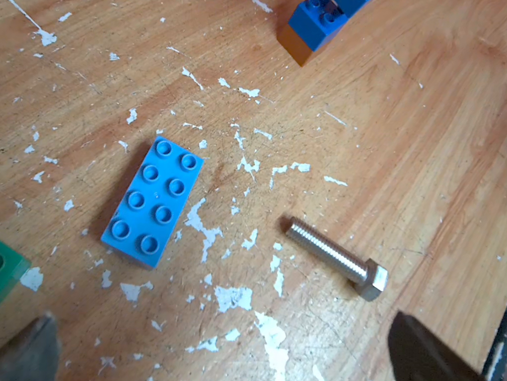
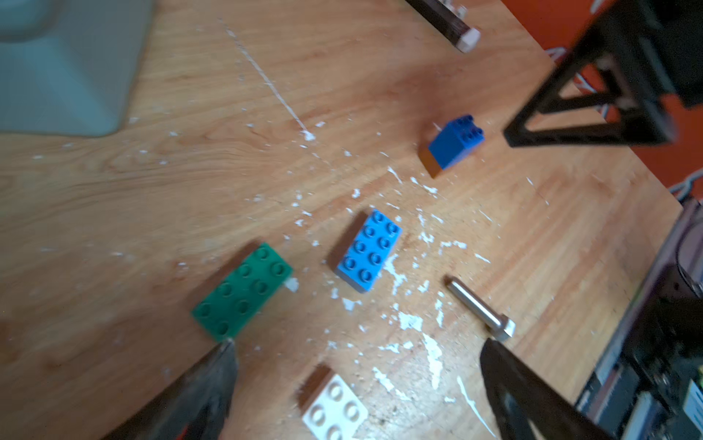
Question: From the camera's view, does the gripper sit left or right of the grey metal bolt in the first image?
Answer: Left.

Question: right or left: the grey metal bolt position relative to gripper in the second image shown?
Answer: Right.

